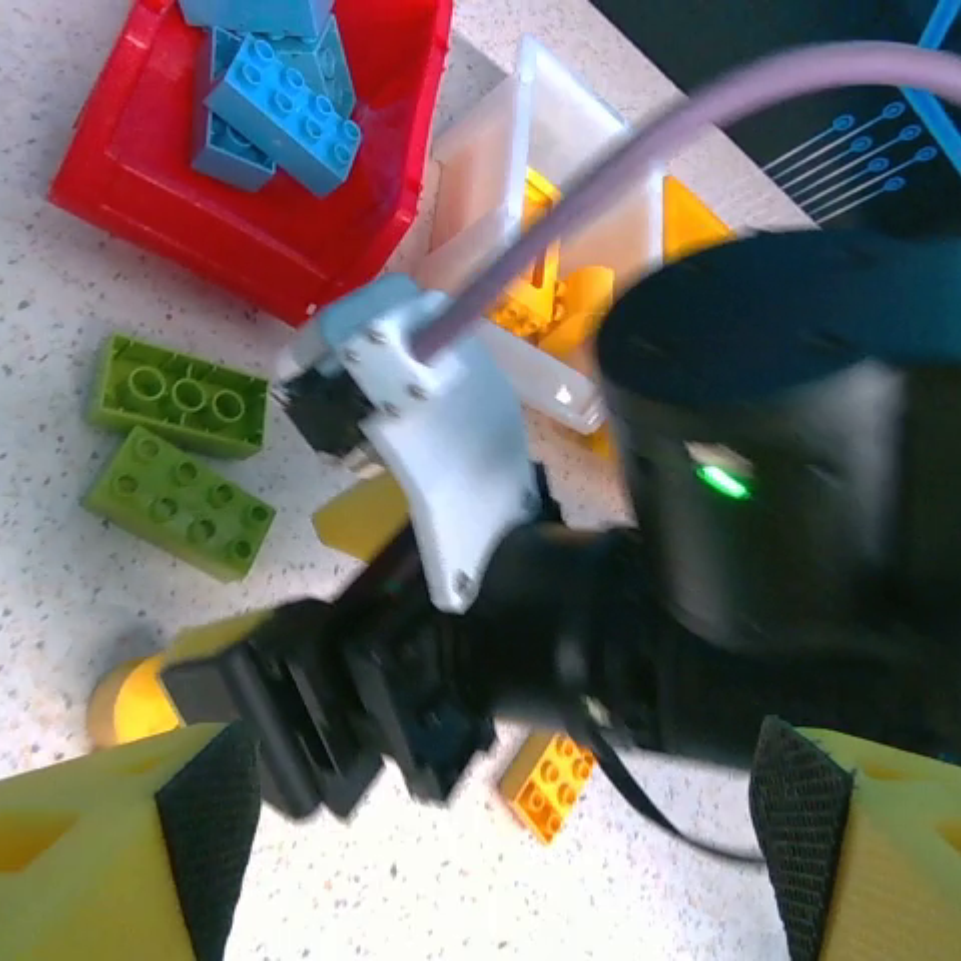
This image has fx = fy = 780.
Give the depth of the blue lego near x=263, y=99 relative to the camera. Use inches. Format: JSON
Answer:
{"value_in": 12.8}
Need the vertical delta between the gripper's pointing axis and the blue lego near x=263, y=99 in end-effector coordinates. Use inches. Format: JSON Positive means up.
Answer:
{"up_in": 2.7}
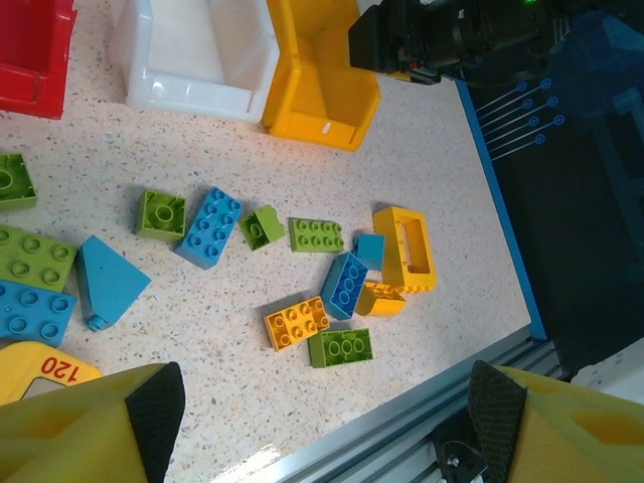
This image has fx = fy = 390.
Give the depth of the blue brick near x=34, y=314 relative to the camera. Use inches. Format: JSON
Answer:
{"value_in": 9.1}
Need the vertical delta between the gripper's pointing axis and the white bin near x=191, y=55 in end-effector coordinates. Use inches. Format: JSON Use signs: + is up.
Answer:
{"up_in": 2.4}
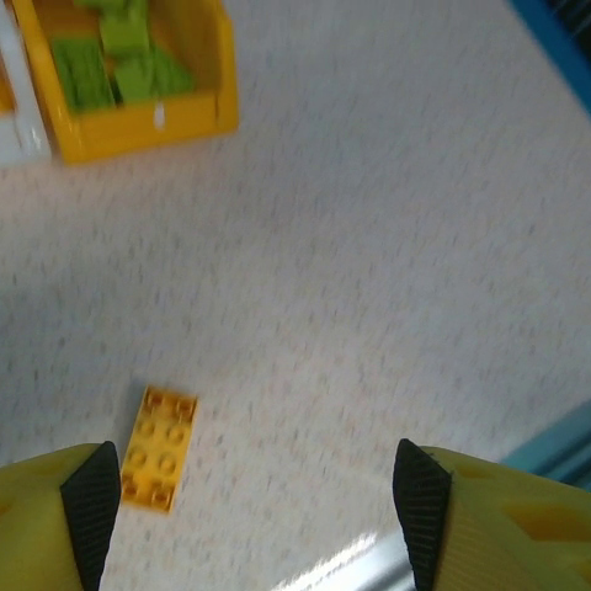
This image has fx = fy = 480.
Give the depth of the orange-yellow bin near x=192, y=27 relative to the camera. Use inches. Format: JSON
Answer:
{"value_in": 13.0}
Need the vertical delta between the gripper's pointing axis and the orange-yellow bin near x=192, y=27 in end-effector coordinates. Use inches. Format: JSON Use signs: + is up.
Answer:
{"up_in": 3.5}
